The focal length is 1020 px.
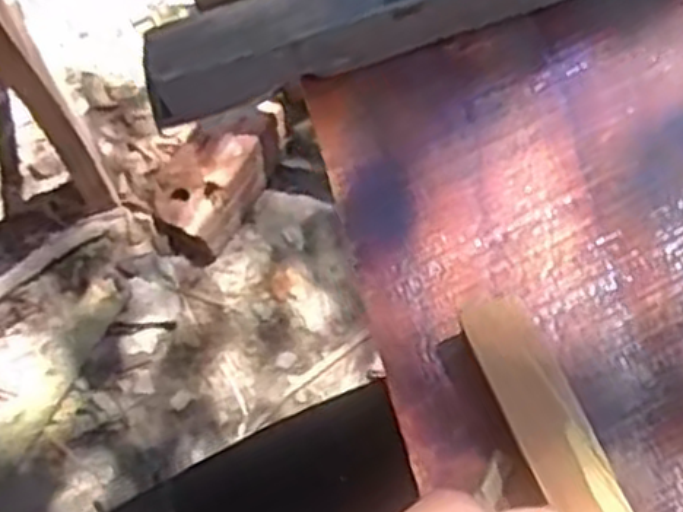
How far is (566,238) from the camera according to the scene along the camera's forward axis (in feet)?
0.891

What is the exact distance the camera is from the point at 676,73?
0.936 feet

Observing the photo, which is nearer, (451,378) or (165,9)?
(451,378)

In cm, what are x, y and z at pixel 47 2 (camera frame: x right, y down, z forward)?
(-38.0, -33.1, 138.2)

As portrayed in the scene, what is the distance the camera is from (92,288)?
3.963 feet

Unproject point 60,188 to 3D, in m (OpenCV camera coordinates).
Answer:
(-0.339, -0.081, 1.285)

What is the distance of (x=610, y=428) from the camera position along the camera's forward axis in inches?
9.91

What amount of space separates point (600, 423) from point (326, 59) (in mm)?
122

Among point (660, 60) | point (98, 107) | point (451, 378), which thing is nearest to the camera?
point (451, 378)

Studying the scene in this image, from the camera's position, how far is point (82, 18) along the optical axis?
53.31 inches

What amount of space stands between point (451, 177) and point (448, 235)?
0.018 meters

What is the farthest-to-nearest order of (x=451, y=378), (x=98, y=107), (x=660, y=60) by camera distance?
1. (x=98, y=107)
2. (x=660, y=60)
3. (x=451, y=378)

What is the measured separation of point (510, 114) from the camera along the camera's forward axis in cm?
28.9

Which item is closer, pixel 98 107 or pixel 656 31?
pixel 656 31

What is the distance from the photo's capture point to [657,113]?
0.926ft

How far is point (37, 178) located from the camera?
129.4 centimetres

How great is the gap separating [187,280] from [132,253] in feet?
0.252

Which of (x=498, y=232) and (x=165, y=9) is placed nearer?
(x=498, y=232)

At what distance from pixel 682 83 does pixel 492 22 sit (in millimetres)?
57

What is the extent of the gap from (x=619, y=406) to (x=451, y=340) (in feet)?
0.151

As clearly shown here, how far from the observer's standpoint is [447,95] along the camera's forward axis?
0.962 ft

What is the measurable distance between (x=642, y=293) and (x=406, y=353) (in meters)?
0.064

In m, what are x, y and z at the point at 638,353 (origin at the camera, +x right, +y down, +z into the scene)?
(0.077, 0.025, 0.258)
